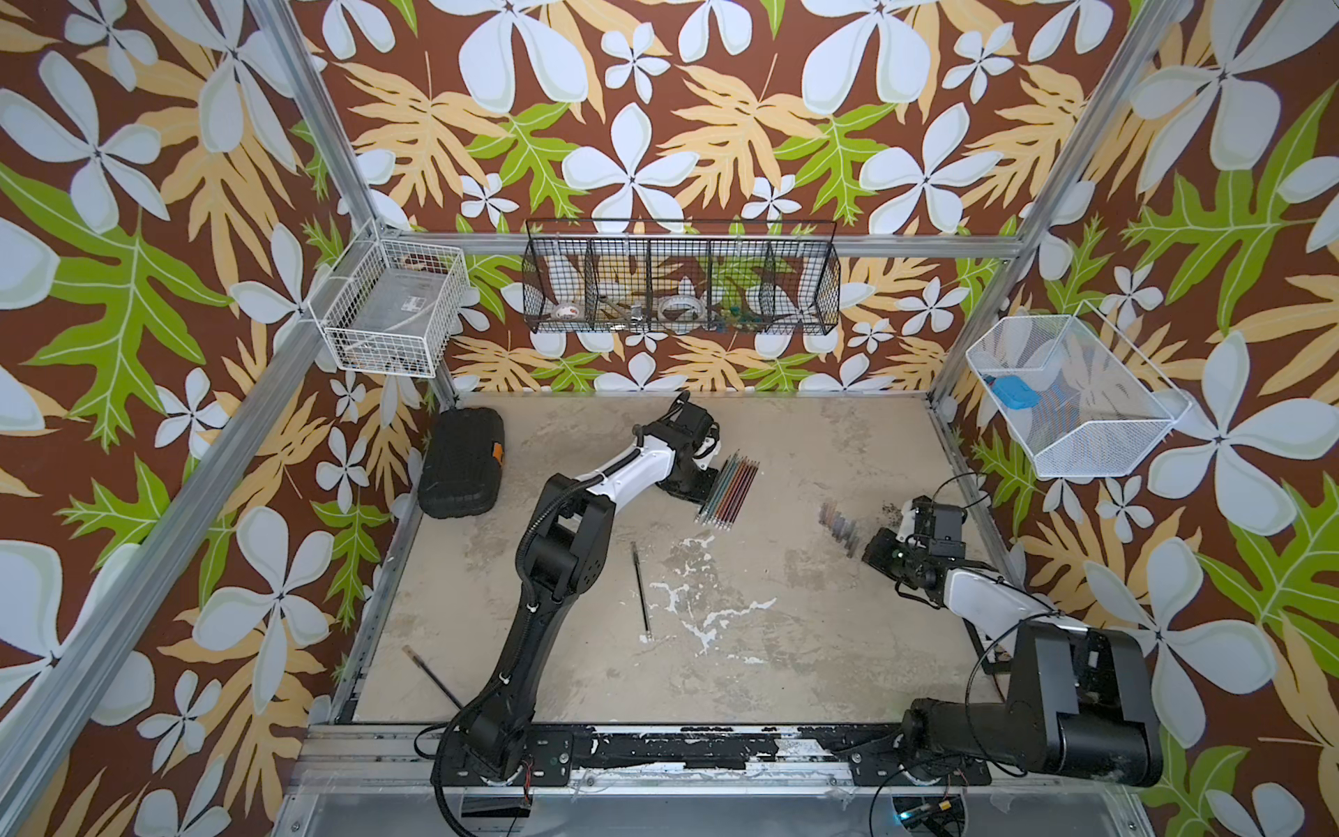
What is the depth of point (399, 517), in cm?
106.7
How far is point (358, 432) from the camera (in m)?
0.92
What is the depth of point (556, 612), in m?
0.63
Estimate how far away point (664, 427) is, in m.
0.81
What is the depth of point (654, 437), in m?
0.77
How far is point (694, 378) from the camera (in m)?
1.24
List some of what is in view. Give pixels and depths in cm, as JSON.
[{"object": "white wire basket", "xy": [380, 326], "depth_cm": 83.0}, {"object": "black plastic tool case", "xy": [462, 466], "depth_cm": 101.9}]
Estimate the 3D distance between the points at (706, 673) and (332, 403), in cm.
76.2
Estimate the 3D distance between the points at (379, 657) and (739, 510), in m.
0.69
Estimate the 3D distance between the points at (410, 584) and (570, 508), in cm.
48.4
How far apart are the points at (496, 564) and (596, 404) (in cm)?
44.3
